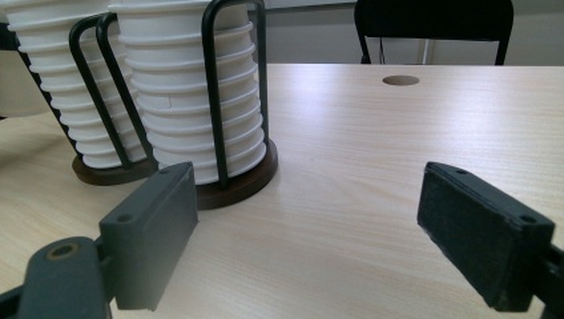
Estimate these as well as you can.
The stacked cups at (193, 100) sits 17.8 centimetres from the camera.
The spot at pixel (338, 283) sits 14.8 centimetres from the camera.
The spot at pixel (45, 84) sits 21.8 centimetres from the camera.
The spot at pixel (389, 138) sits 27.0 centimetres from the camera.
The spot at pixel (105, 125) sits 22.7 centimetres from the camera.
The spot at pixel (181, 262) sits 17.0 centimetres from the camera.
